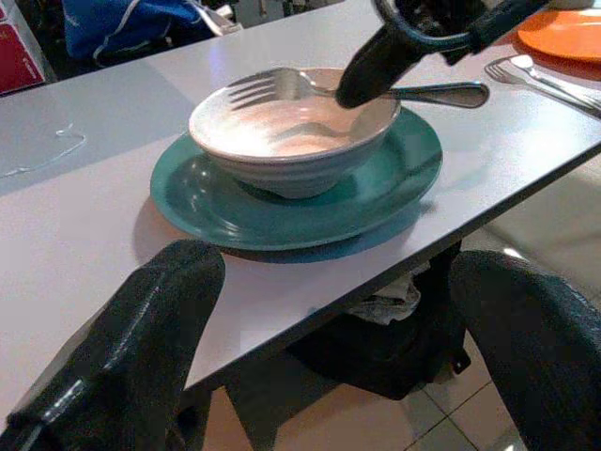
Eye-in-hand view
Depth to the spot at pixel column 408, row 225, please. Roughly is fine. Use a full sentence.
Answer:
In camera coordinates, the spot at pixel column 408, row 225 has a depth of 268 millimeters.
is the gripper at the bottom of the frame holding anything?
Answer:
No, nothing between its fingers.
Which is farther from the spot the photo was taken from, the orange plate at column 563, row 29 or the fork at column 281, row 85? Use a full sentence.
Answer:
Comparing the fork at column 281, row 85 and the orange plate at column 563, row 29, the more distant object is the orange plate.
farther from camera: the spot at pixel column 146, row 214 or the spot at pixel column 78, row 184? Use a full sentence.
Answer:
In this photo, of the spot at pixel column 146, row 214 and the spot at pixel column 78, row 184, the more distant one is the spot at pixel column 78, row 184.
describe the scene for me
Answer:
A light-coloured table has a pale bowl sitting on a green plate, with a fork across the top of the bowl and a dark gripper-like part reaching in from above. More cutlery and part of an orange plate are at the far right. There's a blue bag in the background and a tiled floor below the table.
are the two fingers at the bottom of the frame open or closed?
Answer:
Open, spread wide apart.
